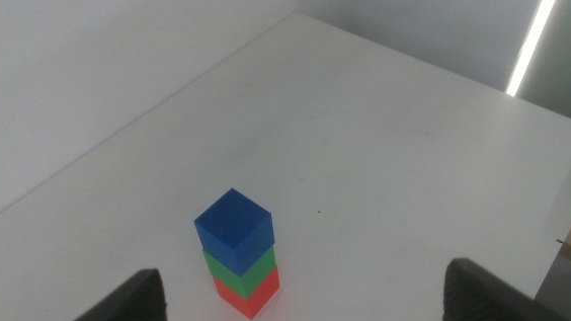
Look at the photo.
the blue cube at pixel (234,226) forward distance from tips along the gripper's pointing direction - 26.1 cm
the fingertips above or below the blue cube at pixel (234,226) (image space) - Below
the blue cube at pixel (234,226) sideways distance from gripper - Left by 5.5 cm
